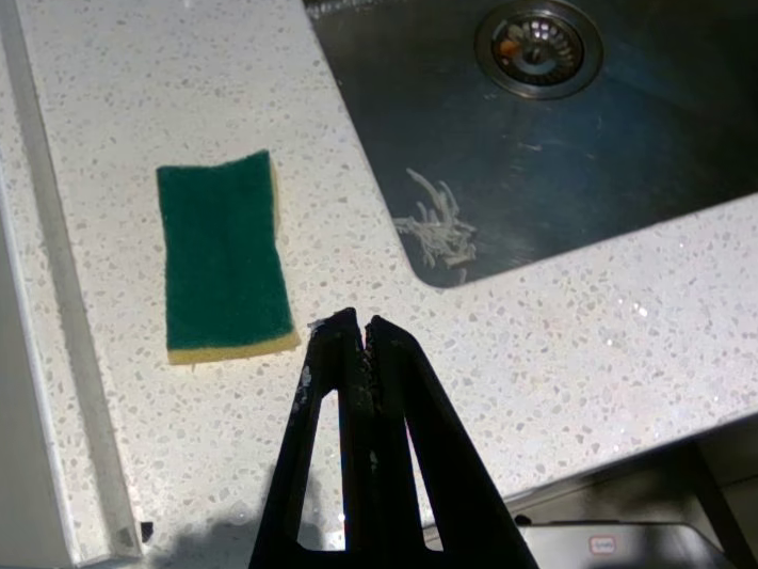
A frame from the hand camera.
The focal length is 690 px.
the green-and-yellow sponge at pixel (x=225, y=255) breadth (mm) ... 54
